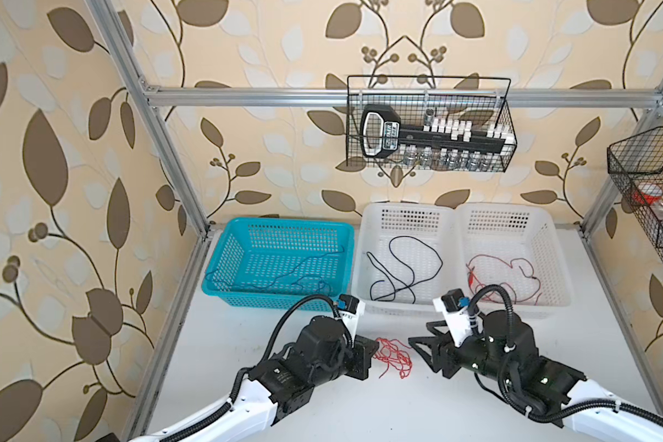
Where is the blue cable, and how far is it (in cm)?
(300, 277), 109.8 cm
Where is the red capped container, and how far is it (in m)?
(648, 193), 0.818 m
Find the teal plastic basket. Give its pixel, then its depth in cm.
(278, 264), 113.7 cm
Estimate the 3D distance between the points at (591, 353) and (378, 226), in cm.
63.2
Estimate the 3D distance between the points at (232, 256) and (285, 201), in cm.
22.5
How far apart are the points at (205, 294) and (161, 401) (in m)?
0.252
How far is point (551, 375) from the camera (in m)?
0.593
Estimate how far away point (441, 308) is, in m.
0.681
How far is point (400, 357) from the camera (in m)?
0.853
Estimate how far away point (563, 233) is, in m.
1.212
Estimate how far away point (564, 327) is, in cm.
99.9
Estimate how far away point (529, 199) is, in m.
1.184
